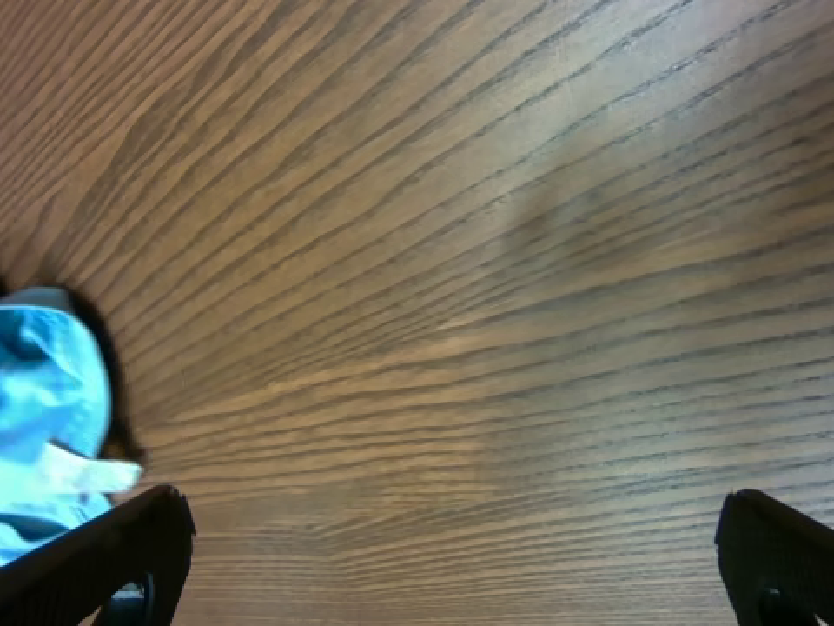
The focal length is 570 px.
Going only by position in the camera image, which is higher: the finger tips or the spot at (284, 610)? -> The finger tips
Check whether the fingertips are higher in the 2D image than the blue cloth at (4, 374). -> No
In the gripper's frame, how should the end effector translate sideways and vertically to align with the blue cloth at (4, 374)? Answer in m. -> Left: 0.231 m, then down: 0.077 m
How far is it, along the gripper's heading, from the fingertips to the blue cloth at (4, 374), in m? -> ~0.173 m
